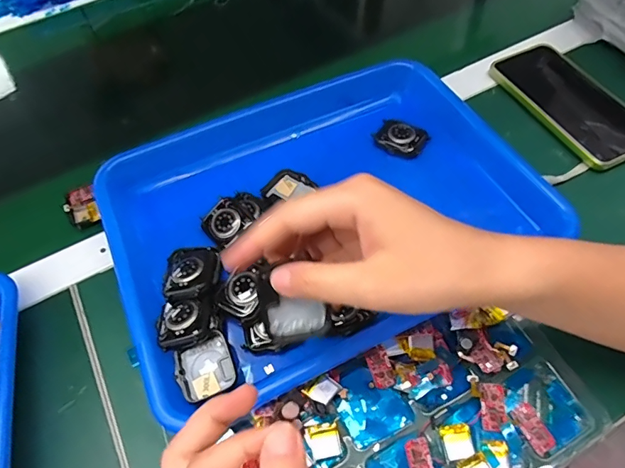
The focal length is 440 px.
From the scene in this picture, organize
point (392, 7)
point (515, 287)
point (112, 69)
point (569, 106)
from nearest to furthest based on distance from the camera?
point (515, 287) → point (569, 106) → point (112, 69) → point (392, 7)

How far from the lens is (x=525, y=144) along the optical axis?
1.428 feet

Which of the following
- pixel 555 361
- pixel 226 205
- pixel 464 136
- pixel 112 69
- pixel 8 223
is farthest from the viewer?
pixel 8 223

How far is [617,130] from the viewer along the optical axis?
474 mm

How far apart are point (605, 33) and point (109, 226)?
0.53 meters

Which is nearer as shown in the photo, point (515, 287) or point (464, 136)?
point (515, 287)

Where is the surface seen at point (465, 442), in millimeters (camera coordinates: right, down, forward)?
(99, 134, 282)

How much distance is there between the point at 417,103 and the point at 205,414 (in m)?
0.35

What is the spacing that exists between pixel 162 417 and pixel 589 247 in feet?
0.86

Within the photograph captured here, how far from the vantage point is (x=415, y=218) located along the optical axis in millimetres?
216

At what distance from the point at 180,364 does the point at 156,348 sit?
19mm

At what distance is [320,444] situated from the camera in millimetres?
283

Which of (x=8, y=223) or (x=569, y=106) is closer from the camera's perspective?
(x=569, y=106)

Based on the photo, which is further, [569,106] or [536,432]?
[569,106]

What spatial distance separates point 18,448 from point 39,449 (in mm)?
13

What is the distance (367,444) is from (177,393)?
4.96 inches

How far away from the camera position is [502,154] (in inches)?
14.55

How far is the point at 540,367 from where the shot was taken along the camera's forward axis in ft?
1.00

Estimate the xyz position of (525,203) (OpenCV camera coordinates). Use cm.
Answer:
(17.2, -2.4, 35.3)

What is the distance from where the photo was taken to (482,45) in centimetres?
102.1

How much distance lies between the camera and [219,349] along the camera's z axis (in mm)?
301

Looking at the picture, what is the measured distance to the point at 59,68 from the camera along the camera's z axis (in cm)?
101.4

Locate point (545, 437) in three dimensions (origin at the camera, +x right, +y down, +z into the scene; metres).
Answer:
(0.149, 0.130, 0.280)
